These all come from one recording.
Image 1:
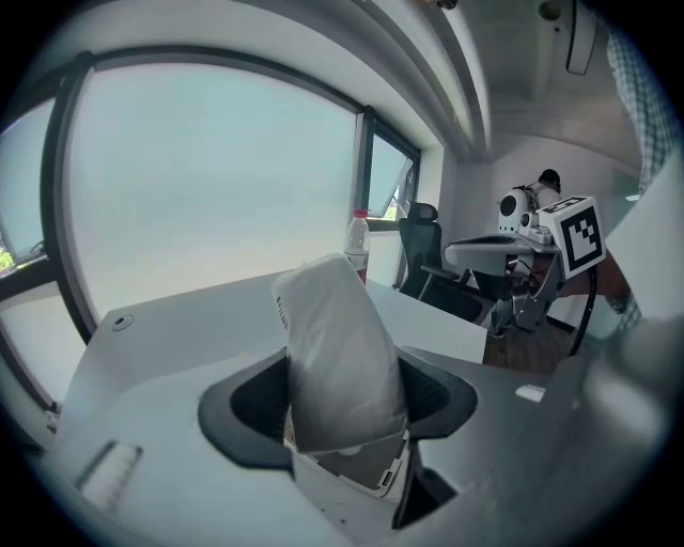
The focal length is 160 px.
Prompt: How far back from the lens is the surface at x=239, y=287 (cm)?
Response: About 41.7 centimeters

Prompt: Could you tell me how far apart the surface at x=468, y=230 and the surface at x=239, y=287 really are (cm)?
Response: About 286.1 centimeters

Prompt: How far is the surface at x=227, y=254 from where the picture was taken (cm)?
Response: About 69.1 centimeters

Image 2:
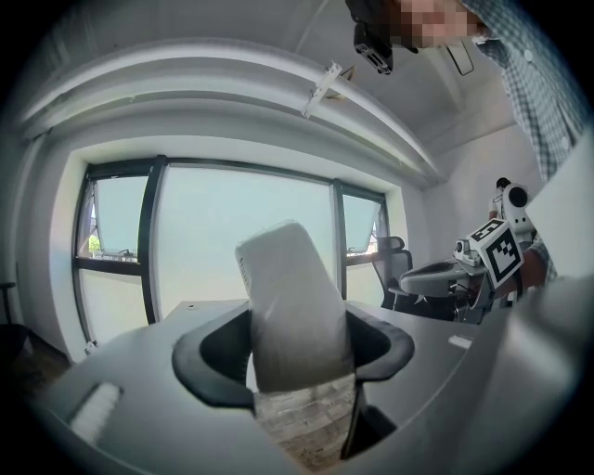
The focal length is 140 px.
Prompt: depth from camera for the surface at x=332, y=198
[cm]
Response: About 146.3 centimeters

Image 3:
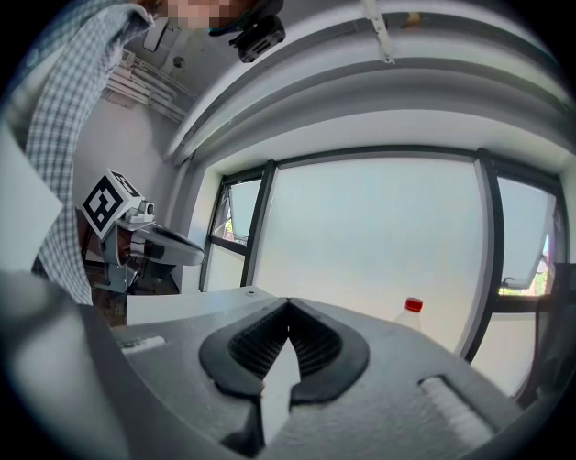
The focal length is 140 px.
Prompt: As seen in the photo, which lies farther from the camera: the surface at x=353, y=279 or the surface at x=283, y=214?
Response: The surface at x=283, y=214

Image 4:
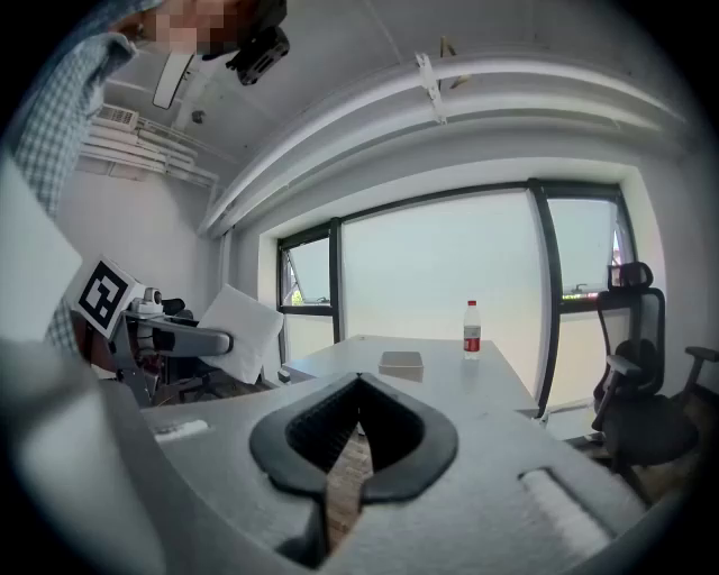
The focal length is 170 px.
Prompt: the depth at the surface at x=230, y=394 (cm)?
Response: About 134.1 centimeters

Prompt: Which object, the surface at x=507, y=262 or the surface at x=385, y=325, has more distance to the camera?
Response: The surface at x=385, y=325

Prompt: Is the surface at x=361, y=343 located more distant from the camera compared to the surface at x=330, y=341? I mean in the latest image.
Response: No

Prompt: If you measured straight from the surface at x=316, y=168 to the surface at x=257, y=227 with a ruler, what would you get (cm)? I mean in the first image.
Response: About 50.4 centimeters

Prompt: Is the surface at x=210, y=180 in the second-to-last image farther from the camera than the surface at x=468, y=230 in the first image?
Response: No

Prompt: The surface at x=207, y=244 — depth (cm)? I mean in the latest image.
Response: About 193.8 centimeters

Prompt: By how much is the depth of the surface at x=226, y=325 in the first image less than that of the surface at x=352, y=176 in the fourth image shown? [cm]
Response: 88.5 centimeters

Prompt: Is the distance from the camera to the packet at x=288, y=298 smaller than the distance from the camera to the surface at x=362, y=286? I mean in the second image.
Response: Yes

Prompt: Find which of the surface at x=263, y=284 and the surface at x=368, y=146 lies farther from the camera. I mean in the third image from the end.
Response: The surface at x=368, y=146

